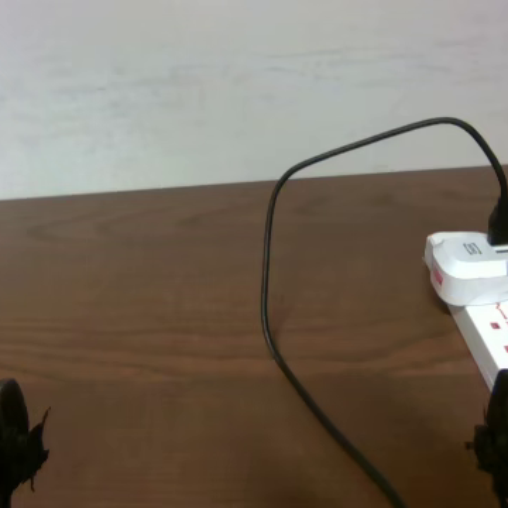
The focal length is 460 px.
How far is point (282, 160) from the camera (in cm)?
61.0
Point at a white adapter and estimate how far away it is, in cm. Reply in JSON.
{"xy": [483, 273], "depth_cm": 31.6}
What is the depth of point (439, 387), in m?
0.292
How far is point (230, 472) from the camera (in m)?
0.260
